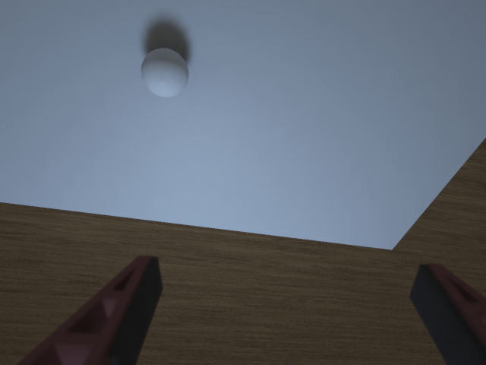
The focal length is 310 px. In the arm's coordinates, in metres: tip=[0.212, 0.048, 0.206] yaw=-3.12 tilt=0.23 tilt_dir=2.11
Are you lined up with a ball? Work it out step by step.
Ball: at (165, 72)
Going straight down, the gripper lands at: (237, 46)
Offset right in the image ≈ -0.064 m
Offset up in the image ≈ -0.008 m
Image right, in the arm's axes = (cos(yaw), sin(yaw)) = (cos(-3.12), sin(-3.12)) = (-1.000, -0.022)
Image up, in the arm's axes = (-sin(yaw), cos(yaw)) = (0.022, -1.000)
Move = offset right × image right + offset up × image up = -0.064 × (-1.000, -0.022) + (-0.008) × (0.022, -1.000) = (0.064, 0.009) m
New position = tip + move = (0.212, 0.048) + (0.064, 0.009) = (0.276, 0.057) m
Distance to move = √(0.064² + 0.009²) = 0.065 m
Lined up (within 0.02 m)? 0.065 ≥ 0.02, so no
